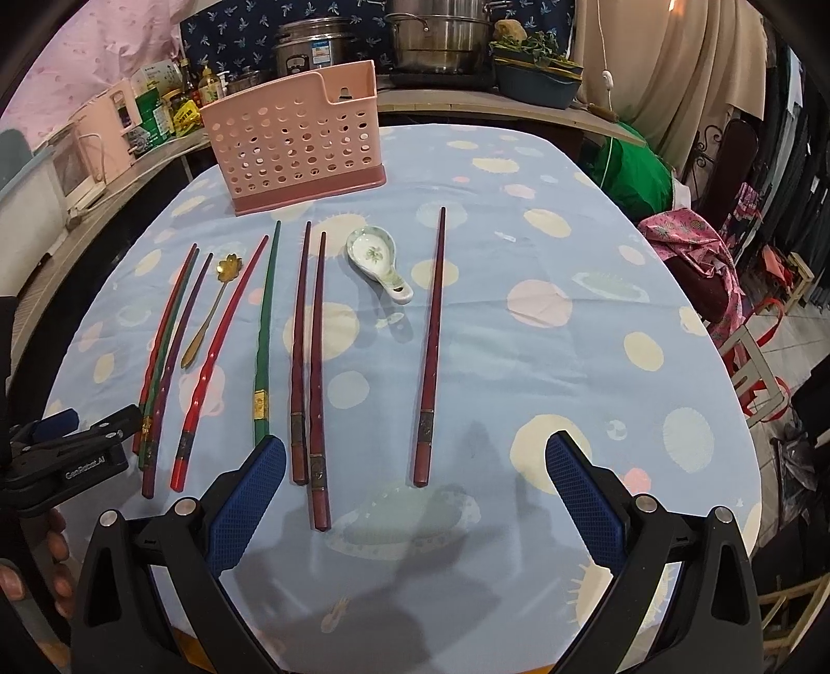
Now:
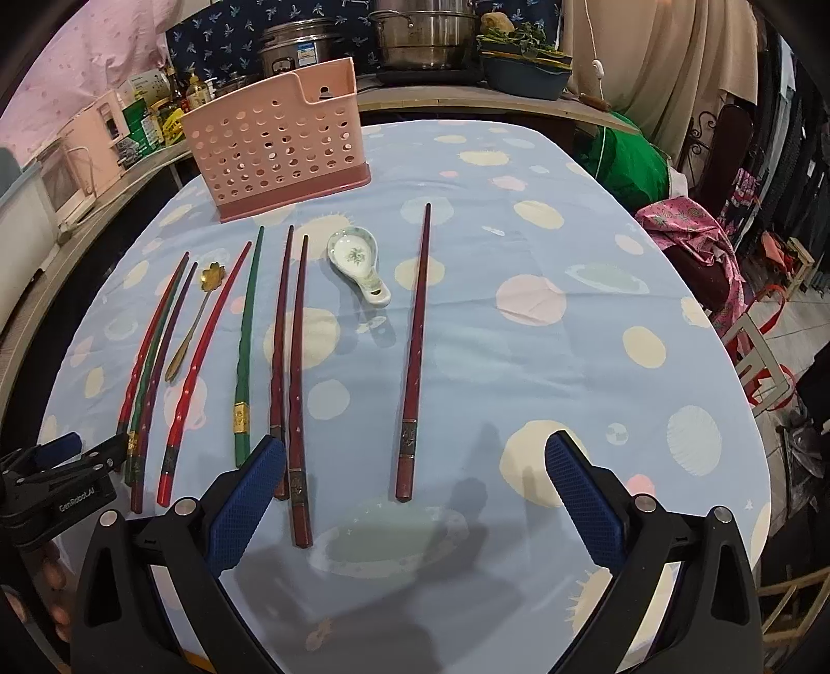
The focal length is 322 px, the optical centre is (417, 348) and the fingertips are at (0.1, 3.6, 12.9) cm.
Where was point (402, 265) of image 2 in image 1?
[418, 266]
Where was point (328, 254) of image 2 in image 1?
[347, 251]
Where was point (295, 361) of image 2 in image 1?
[315, 352]
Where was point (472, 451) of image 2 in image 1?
[483, 441]
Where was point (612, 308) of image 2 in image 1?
[614, 314]
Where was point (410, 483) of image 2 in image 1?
[426, 469]
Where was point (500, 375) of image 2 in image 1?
[509, 372]
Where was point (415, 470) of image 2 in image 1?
[431, 457]
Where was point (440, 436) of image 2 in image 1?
[454, 426]
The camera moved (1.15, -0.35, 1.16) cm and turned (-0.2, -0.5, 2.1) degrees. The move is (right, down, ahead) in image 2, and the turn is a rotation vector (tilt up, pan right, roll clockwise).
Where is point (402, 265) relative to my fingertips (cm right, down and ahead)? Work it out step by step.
In image 1: (418, 266)
Lens distortion: small
Corrected for the turn = (418, 266) rotated by (0.2, 0.5, -2.1) degrees = (418, 265)
Disparity in x = 418 - 402 = 16 px
Pixels from centre = 418 - 417 = 1 px
Depth = (focal length · move right - pixels from centre · move ahead) / disparity = (322 · 1.15 - 1 · 1.16) / 16 = (370.3 - 1.16) / 16 = 369.14 / 16 = 23.1 cm
Right of the camera = (x - centre x) · depth / focal length = (402 - 417) · 23.1 / 322 = -1.1 cm
Down from the camera = (y - centre y) · depth / focal length = (265 - 348) · 23.1 / 322 = -6.0 cm
Offset = (right, down, depth) - fingertips = (-1.1, -6.0, 23.1) - (0.1, 3.6, 12.9) = (-1.2, -9.6, 10.2) cm
Between the fingers? no
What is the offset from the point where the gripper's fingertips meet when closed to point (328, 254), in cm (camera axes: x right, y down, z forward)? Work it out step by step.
In image 1: (347, 251)
Lens distortion: too large to triangulate
Depth ≈ 23.1 cm
Right of the camera ≈ -6.7 cm
Down from the camera ≈ -7.2 cm
Offset = (right, down, depth) - fingertips = (-6.7, -7.2, 23.1) - (0.1, 3.6, 12.9) = (-6.8, -10.8, 10.2) cm
Between the fingers? no
